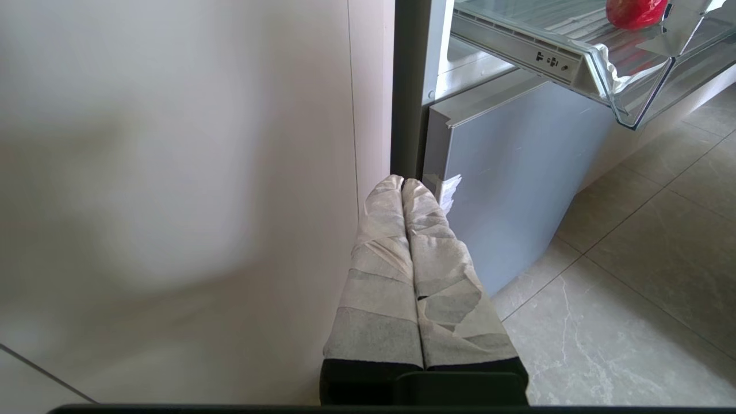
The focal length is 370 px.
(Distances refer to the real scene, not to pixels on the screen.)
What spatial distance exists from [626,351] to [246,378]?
1.017m

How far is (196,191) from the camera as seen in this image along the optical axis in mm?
422

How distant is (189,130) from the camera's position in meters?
0.375

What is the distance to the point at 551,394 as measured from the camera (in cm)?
98.2

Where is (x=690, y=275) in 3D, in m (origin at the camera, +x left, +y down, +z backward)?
(-1.053, 0.213, -1.204)

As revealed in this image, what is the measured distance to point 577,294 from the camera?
116.7cm

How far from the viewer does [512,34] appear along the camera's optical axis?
0.453 metres

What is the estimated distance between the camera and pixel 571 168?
0.885 metres

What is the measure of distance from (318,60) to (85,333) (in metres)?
0.419

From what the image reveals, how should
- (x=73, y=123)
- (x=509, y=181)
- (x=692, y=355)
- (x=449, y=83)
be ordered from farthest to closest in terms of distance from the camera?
(x=692, y=355) → (x=509, y=181) → (x=449, y=83) → (x=73, y=123)

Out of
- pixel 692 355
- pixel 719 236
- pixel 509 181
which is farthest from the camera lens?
pixel 719 236

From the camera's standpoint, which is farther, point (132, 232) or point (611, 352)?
point (611, 352)

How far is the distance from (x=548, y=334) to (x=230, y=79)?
1093 millimetres

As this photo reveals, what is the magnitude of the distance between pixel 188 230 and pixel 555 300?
1.093m

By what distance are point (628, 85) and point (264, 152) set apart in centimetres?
41.8

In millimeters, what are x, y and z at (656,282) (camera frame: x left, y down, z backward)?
(-931, 232, -1190)

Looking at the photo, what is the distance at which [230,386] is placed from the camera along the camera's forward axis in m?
0.724

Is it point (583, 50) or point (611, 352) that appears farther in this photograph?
point (611, 352)

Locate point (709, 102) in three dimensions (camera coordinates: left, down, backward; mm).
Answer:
(-1648, -502, -1789)

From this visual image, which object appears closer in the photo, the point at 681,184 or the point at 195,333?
the point at 195,333

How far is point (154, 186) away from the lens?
39.1cm

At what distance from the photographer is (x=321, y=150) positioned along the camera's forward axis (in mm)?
493

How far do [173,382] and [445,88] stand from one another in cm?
62.1
